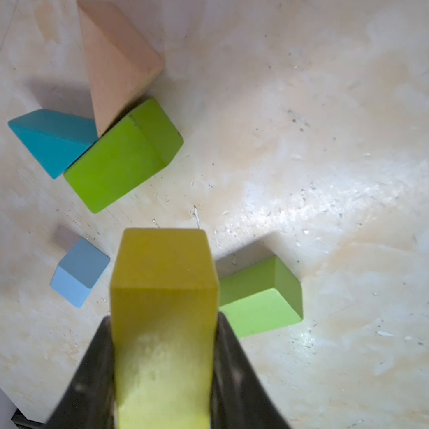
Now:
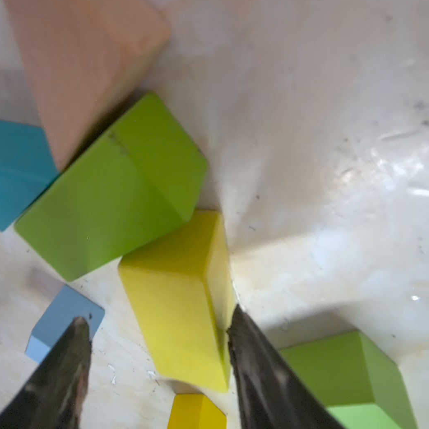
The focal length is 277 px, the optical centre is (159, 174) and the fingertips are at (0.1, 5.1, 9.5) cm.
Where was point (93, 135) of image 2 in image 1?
[119, 117]
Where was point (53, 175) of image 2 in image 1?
[94, 140]
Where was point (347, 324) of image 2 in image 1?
[269, 252]
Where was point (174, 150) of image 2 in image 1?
[163, 130]
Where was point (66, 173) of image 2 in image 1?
[103, 137]
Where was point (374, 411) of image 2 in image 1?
[273, 293]
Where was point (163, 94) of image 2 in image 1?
[159, 99]
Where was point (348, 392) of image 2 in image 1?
[261, 285]
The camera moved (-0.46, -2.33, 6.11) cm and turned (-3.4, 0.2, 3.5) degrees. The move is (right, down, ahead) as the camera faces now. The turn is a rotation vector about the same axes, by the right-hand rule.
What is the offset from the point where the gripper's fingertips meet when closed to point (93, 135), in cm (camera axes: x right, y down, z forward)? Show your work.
Match in image 1: (119, 117)
Lens distortion: small, but non-square pixels can throw off triangulation
Depth ≈ 7.7 cm
Right of the camera = (x - centre x) · depth / focal length = (93 - 159) · 7.7 / 277 = -1.8 cm
Down from the camera = (y - centre y) · depth / focal length = (135 - 174) · 7.7 / 277 = -1.1 cm
Offset = (right, down, depth) - fingertips = (-1.8, -1.1, 7.7) - (0.1, 5.1, 9.5) = (-1.9, -6.2, -1.8) cm
Between the fingers? no
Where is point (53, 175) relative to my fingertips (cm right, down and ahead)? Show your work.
Match in image 1: (94, 140)
Lens distortion: small, but non-square pixels can throw off triangulation
Depth ≈ 8.2 cm
Right of the camera = (x - centre x) · depth / focal length = (53 - 159) · 8.2 / 277 = -3.1 cm
Down from the camera = (y - centre y) · depth / focal length = (175 - 174) · 8.2 / 277 = 0.0 cm
Offset = (right, down, depth) - fingertips = (-3.1, 0.0, 8.2) - (0.1, 5.1, 9.5) = (-3.2, -5.1, -1.3) cm
Between the fingers? no
